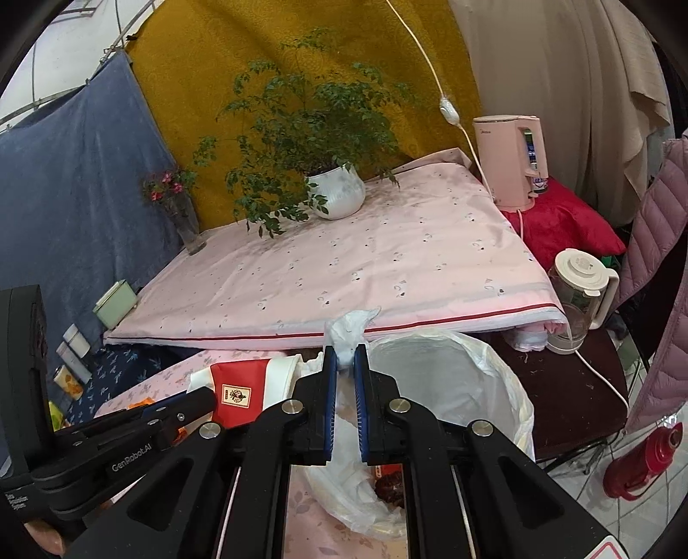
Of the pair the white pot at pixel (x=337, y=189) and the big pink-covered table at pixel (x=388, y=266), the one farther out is the white pot.
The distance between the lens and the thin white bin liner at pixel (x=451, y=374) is 0.333 m.
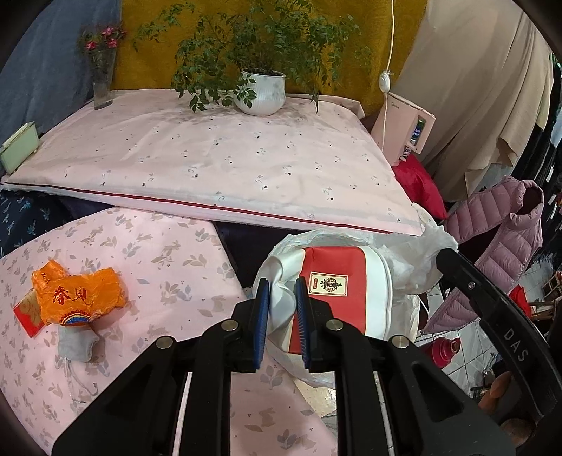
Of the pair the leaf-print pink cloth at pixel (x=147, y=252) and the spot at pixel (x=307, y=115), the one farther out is the spot at pixel (x=307, y=115).
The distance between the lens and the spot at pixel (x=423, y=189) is 0.663 m.
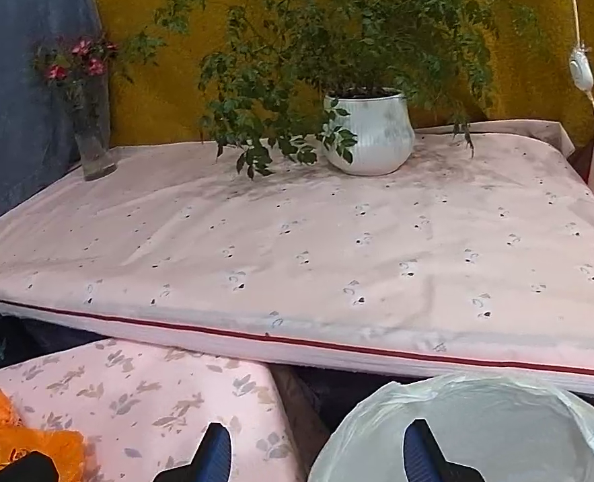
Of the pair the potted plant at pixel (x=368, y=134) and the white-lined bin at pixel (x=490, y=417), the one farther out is the potted plant.
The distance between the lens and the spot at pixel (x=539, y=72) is 0.683 m.
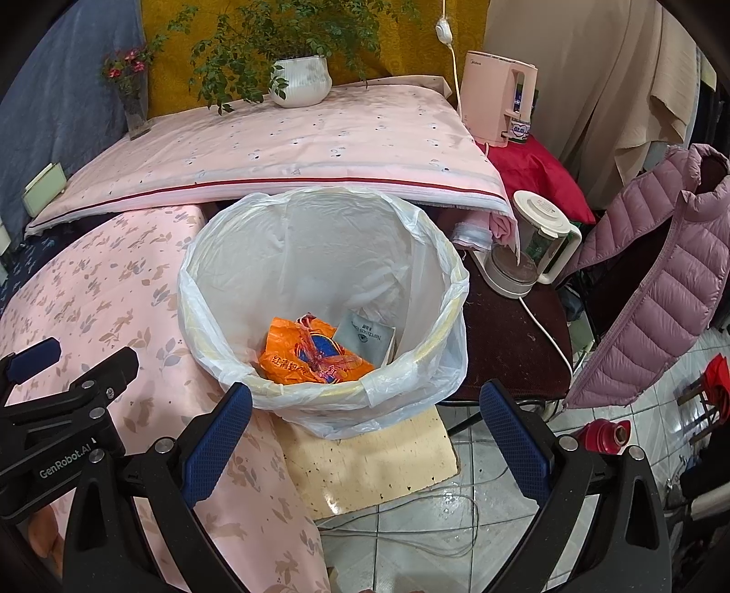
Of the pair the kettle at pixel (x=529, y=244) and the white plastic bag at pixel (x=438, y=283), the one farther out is the kettle.
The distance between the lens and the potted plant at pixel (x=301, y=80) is 0.489 m.
